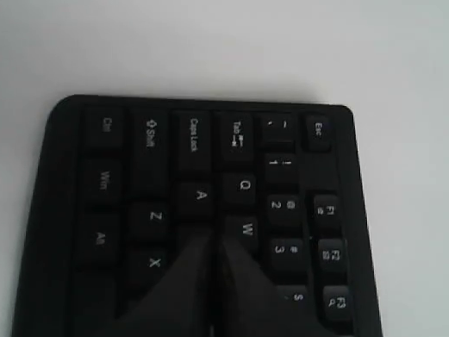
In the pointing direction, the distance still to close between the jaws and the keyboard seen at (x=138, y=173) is 6cm.
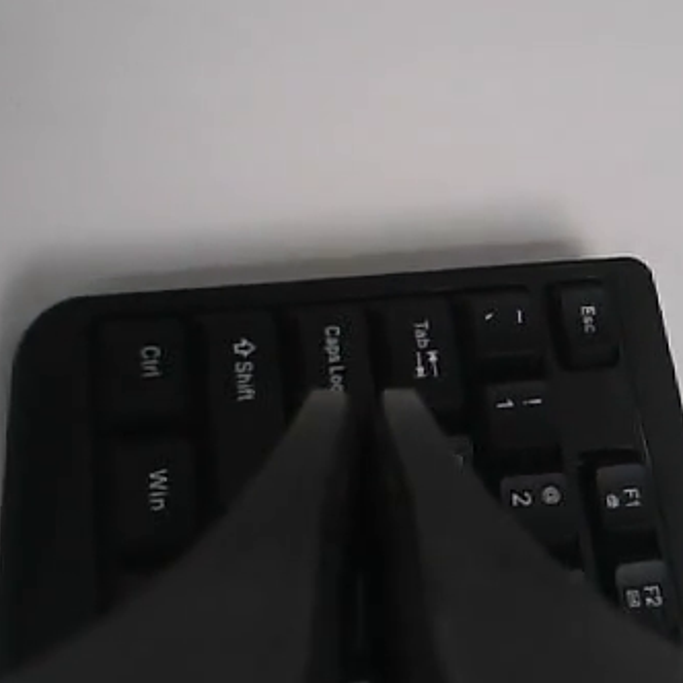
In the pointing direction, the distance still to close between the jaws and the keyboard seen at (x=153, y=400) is 8cm.
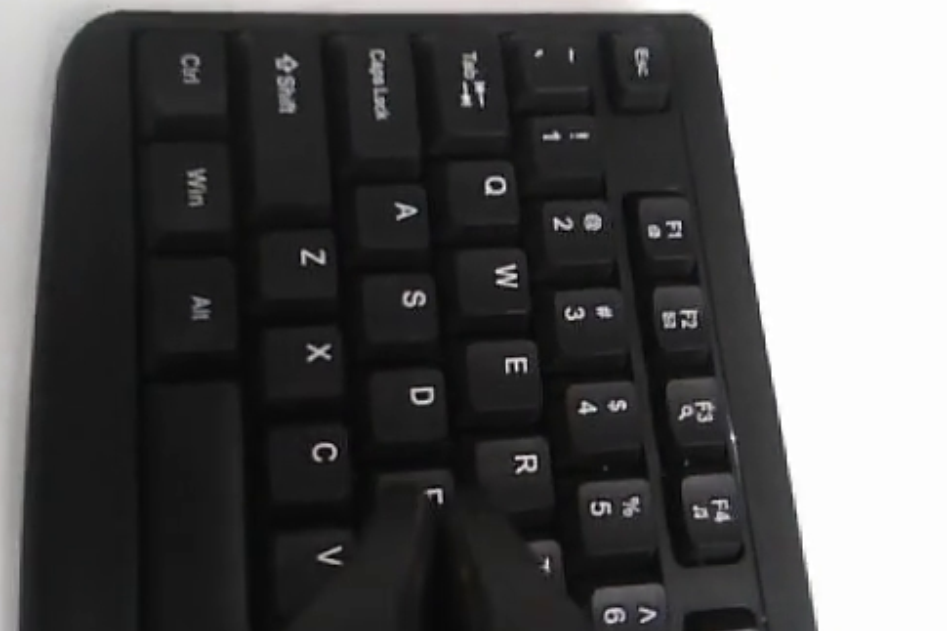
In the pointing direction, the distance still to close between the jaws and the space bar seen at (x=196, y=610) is 4cm.
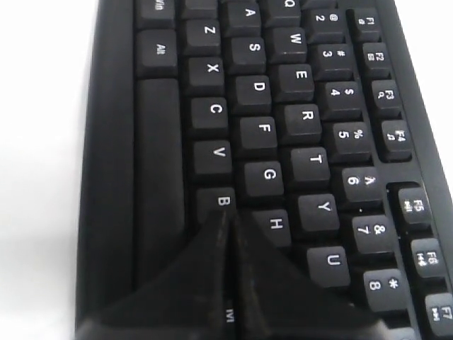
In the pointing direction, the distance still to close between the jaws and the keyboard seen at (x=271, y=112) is 4cm.
